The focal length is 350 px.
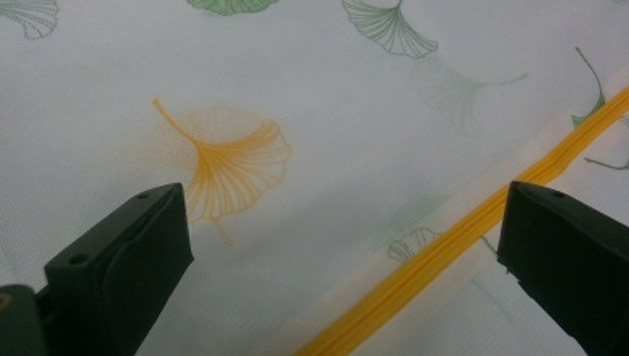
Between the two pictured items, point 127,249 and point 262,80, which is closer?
point 127,249

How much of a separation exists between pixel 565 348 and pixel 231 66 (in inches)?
7.27

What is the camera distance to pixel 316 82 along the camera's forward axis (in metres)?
0.16

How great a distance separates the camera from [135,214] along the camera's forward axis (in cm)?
7.2

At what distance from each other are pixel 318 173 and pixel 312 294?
1.88 inches

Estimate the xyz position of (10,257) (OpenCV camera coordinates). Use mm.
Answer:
(-100, 26, 112)

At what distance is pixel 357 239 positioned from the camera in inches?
5.50

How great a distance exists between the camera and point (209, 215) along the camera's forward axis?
0.13 metres

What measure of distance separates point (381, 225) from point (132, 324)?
101 mm

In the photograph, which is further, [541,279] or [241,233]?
[241,233]

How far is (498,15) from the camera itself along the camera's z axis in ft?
0.68

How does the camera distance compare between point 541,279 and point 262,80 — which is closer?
point 541,279

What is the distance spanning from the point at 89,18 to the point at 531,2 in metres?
0.25

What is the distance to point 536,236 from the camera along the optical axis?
0.08 m

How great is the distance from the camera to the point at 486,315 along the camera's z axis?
14.1 cm

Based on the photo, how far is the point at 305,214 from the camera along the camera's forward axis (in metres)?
0.14

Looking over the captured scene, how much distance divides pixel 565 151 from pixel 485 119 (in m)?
0.05

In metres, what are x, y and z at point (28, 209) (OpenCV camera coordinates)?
(-0.099, 0.011, 0.118)

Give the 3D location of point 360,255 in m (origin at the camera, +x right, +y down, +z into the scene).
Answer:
(0.018, 0.031, 0.138)

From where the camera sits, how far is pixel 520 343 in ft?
0.46

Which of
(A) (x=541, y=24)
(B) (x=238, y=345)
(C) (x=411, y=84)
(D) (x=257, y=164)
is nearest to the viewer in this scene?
(B) (x=238, y=345)

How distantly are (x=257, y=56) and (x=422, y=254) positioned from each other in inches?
4.45

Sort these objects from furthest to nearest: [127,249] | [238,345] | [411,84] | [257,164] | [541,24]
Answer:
[541,24] > [411,84] > [257,164] > [238,345] > [127,249]
